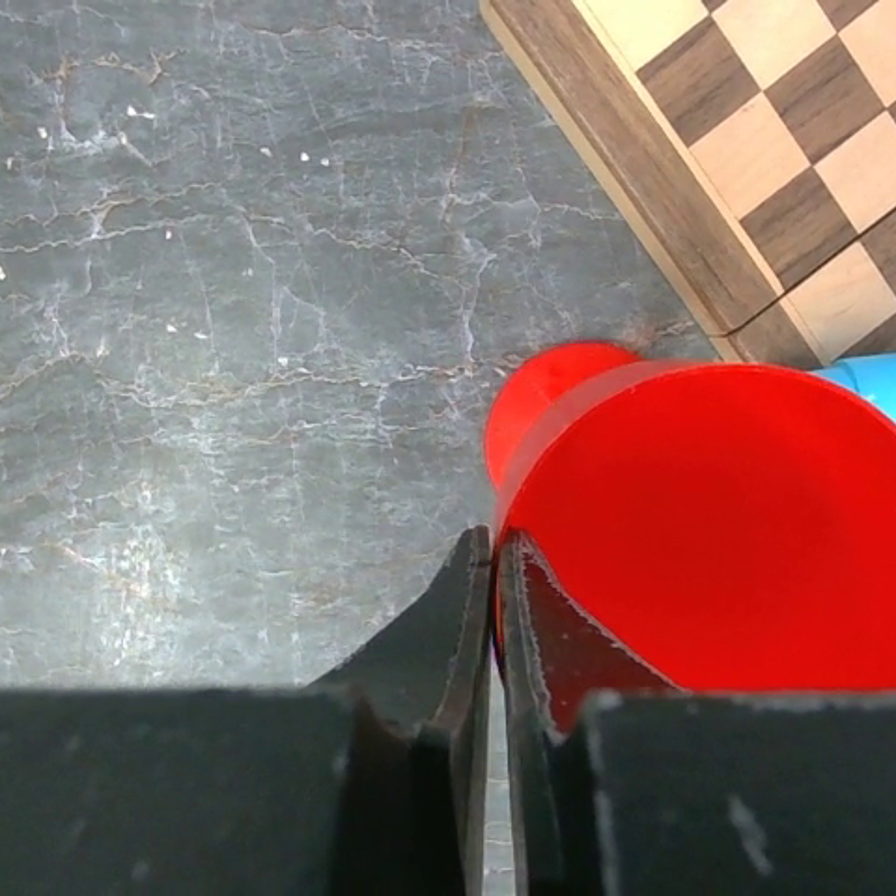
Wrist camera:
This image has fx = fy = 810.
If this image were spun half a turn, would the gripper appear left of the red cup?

no

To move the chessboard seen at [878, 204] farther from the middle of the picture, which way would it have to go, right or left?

right

